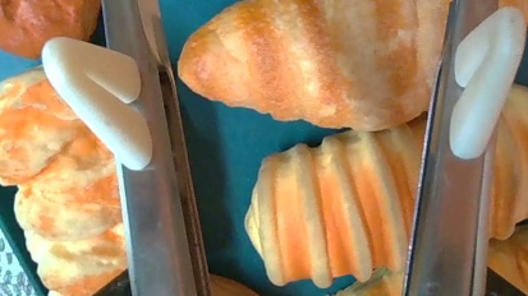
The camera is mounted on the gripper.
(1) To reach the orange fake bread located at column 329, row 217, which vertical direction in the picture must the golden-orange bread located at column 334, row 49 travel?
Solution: down
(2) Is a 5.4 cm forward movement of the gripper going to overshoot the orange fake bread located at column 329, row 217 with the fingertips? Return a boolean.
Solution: false
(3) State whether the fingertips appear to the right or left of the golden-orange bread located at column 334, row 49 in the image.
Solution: left
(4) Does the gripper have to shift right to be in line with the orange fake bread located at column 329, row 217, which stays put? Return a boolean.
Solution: true
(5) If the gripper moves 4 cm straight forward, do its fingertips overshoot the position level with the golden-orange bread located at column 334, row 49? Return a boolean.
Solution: false
